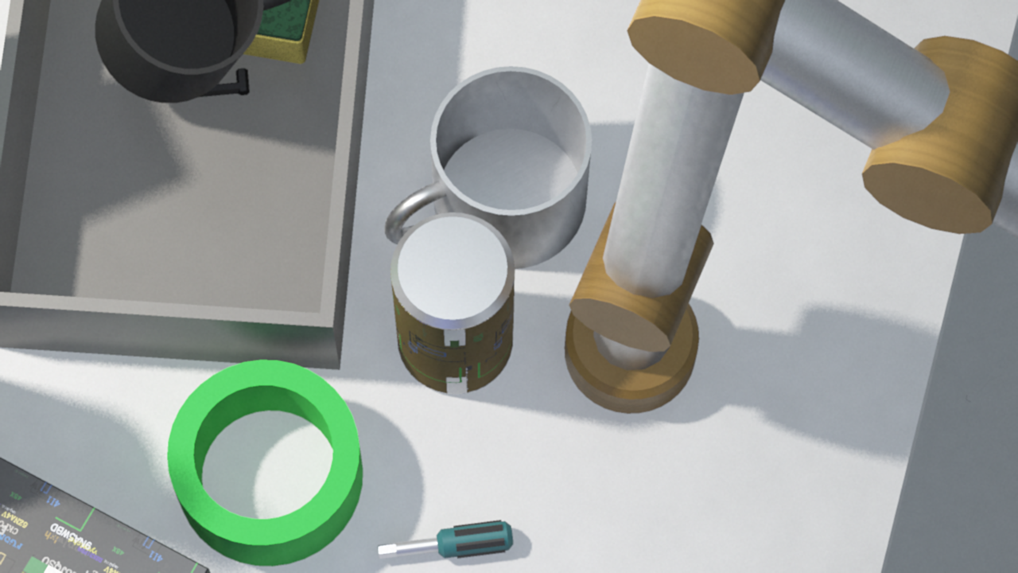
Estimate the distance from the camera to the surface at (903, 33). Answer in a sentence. That's 1.62m.
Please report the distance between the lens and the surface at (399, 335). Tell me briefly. Roughly 1.50m.
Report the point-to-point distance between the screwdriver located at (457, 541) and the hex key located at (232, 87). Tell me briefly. Somewhere around 0.31m.
